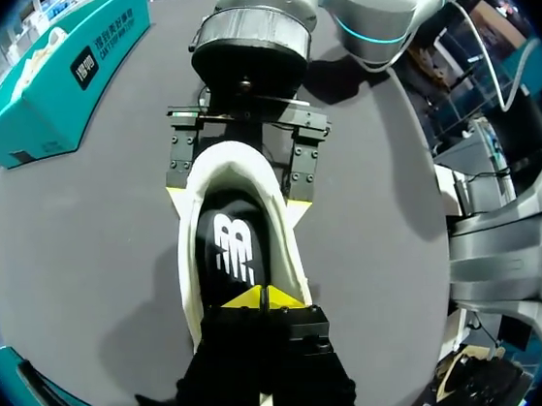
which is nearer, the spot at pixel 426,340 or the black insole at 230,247 The black insole at 230,247.
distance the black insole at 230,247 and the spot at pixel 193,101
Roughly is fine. Around 21 cm.
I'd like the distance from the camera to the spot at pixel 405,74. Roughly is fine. Around 174 cm.
